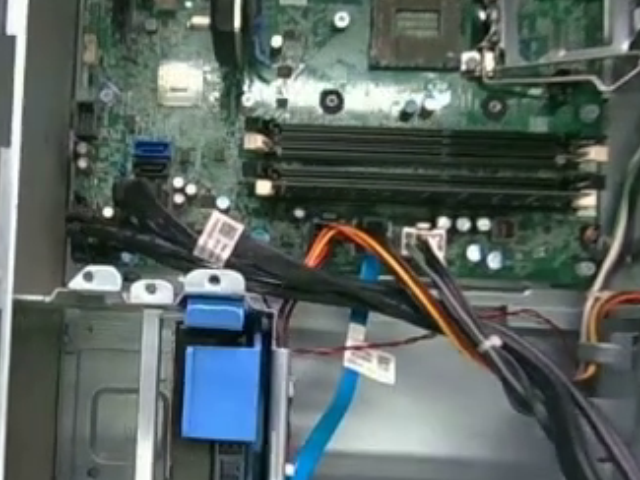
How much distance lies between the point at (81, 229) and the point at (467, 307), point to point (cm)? 16.1
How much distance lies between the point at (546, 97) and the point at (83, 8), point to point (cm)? 21.9
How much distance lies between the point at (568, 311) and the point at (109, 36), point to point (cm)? 24.9
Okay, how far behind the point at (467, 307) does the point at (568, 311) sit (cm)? 6.1
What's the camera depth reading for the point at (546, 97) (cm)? 38.1
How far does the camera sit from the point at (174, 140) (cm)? 36.4
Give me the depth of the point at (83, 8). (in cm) 36.6
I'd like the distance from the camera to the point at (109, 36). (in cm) 36.6
